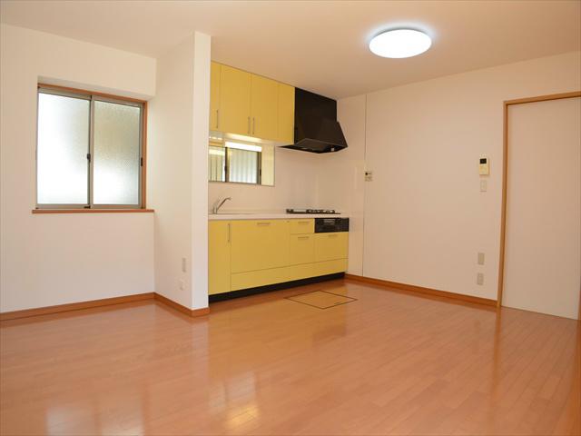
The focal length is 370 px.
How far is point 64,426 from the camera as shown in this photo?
1.65 metres

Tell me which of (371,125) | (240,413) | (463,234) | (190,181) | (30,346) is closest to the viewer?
(240,413)

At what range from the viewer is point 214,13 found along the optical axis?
114 inches

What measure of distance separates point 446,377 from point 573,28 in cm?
291

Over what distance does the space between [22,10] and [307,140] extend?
9.67 feet

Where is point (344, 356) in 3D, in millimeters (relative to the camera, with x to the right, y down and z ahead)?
(362, 928, 2479)

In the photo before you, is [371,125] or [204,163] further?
[371,125]

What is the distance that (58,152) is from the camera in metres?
3.57

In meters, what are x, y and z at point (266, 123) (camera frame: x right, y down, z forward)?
(-0.28, -1.10, 4.34)

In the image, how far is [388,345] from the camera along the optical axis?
268 centimetres

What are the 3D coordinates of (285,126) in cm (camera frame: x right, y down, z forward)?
(-6, -113, 456)

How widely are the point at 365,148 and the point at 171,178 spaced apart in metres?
2.60

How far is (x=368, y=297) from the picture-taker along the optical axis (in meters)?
4.11

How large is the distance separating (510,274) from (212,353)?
3.12 meters

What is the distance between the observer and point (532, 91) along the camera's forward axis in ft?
11.9

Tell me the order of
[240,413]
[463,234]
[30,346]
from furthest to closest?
1. [463,234]
2. [30,346]
3. [240,413]

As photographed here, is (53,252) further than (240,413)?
Yes

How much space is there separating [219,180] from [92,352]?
2380 mm

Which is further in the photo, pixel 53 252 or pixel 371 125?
pixel 371 125

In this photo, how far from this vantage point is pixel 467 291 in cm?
402

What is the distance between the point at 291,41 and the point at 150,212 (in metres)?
2.23

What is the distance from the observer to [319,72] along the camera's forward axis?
13.6 feet

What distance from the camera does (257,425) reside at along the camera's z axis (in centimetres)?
167
